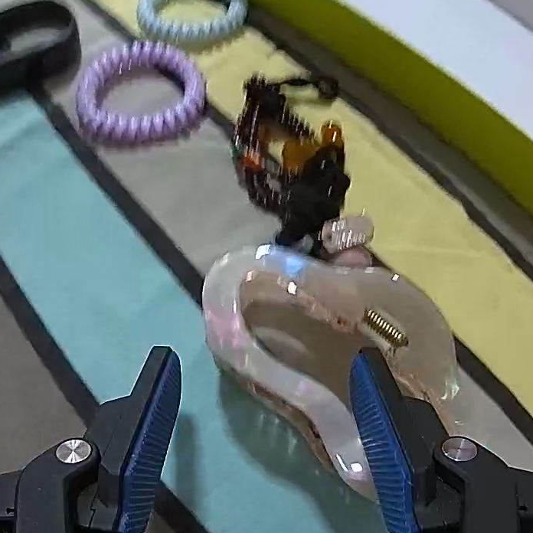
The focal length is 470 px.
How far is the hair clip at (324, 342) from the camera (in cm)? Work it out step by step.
Physical size ≈ 4.6 cm
Edges: (273, 410), (382, 268)
Size in pixels = √((382 − 273)² + (410 − 268)²) = 179 px
Depth = focal length × physical size ÷ size in pixels = 470 × 4.6 ÷ 179 = 12.1 cm
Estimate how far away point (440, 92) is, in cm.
17.5
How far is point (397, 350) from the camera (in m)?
0.118
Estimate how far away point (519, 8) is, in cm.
24.4
